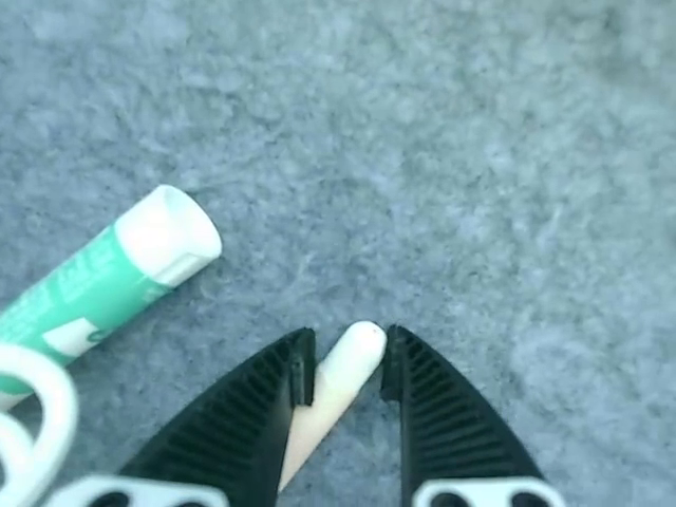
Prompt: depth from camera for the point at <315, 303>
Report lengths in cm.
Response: I'd say 11.9 cm.

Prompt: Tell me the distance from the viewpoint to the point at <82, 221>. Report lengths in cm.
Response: Its depth is about 11.8 cm.

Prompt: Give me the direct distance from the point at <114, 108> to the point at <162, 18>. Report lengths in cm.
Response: Roughly 2.3 cm.

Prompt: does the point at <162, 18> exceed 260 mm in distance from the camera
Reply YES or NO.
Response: NO

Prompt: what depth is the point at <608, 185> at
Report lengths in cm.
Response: Close to 11.0 cm.

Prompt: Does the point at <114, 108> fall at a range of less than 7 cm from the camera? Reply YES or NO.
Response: NO

